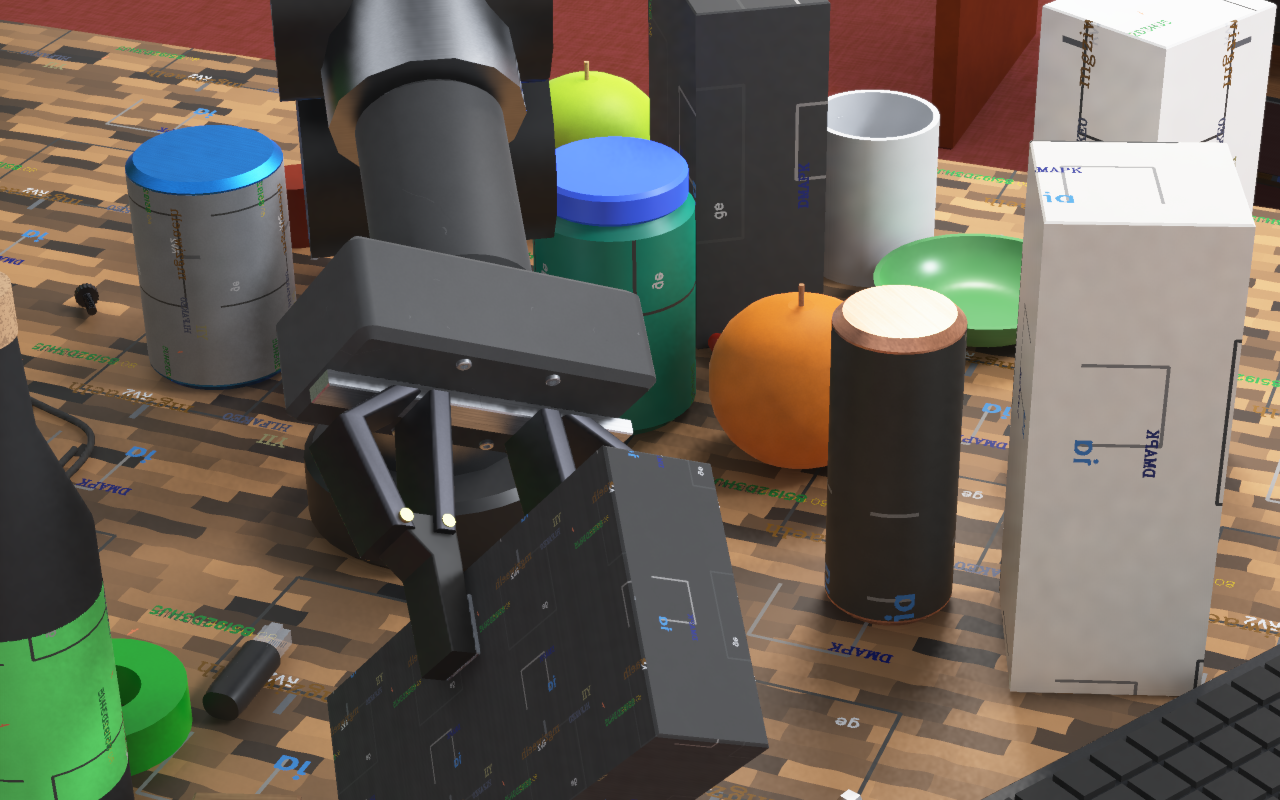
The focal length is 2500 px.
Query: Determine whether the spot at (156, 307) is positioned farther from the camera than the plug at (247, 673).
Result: Yes
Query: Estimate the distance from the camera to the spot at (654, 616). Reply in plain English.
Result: That's 70.3 cm.
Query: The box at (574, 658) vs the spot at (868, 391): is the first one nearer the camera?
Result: Yes
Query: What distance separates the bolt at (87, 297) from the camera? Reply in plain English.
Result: About 127.4 cm.
